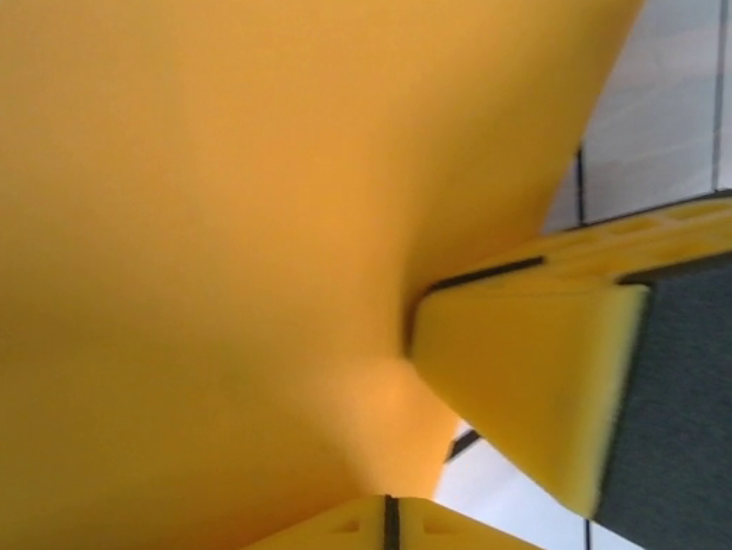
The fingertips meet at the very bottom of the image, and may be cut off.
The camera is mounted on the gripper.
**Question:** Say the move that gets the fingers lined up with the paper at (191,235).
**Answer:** left: 26 millimeters, up: 50 millimeters

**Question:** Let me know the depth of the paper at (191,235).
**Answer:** 72 millimeters

